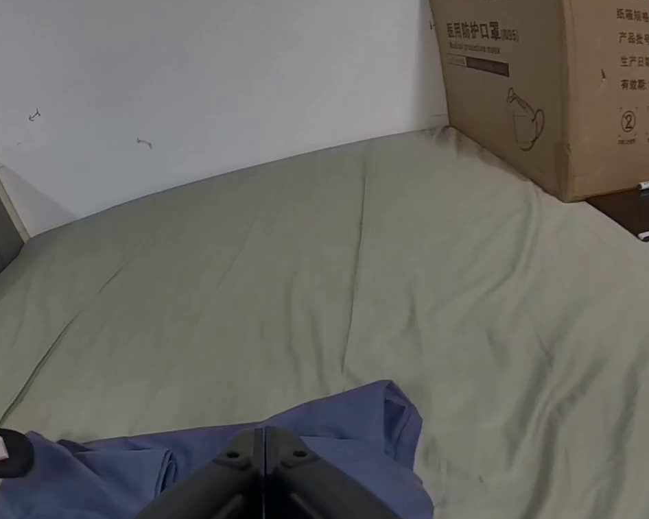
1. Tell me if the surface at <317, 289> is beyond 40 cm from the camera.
Yes
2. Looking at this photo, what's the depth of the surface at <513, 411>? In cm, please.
32.9 cm from the camera.
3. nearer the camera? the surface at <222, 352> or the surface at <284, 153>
The surface at <222, 352> is closest.
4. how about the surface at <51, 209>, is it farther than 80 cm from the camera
Yes
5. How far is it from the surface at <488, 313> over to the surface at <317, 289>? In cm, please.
It comes to 23.1 cm.
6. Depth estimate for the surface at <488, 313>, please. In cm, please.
About 44.3 cm from the camera.
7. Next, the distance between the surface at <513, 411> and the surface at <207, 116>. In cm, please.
Estimated: 105.3 cm.
